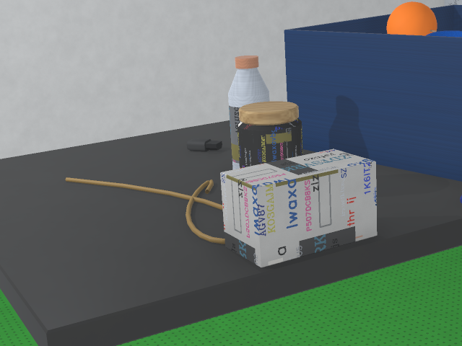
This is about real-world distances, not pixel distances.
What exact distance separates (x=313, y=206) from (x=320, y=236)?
0.105 ft

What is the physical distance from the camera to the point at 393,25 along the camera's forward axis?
46.22 inches

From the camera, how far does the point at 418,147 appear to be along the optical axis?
0.986m

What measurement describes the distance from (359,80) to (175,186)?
0.276 metres

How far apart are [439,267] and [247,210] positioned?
1.947 m

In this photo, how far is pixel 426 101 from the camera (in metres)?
0.961

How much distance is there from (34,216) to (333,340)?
1358mm

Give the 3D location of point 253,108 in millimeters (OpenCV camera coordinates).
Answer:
(25, -74, 913)

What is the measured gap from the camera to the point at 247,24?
379.0cm

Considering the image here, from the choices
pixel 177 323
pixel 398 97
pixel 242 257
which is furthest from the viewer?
pixel 398 97

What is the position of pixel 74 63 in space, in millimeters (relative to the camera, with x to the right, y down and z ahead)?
(-673, -474, 3421)

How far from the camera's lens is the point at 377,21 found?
1.239m

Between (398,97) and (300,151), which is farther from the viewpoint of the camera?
(398,97)

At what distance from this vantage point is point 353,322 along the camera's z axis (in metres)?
2.211

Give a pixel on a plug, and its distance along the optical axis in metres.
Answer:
[203, 145], 1.161 metres

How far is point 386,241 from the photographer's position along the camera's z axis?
2.549ft

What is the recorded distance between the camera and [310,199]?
738mm

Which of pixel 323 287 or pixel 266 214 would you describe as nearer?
pixel 266 214
